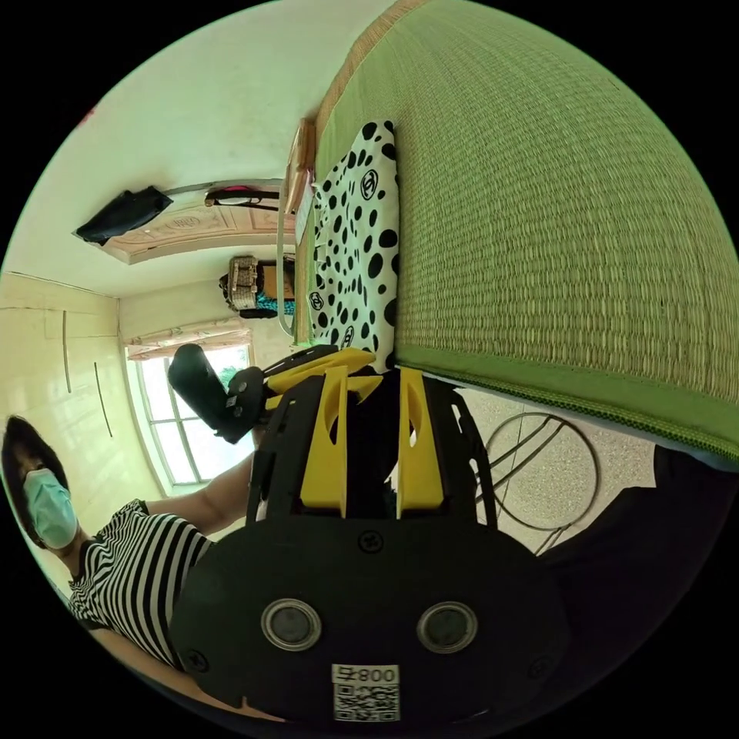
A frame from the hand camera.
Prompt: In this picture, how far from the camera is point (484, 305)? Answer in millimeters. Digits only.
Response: 151

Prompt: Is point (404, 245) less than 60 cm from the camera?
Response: Yes

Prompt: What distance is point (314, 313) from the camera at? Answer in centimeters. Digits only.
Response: 52.7

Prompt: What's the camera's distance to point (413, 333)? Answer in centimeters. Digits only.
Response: 24.1

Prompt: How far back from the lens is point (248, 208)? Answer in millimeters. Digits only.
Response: 1265

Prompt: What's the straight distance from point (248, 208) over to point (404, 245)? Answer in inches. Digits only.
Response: 74.1

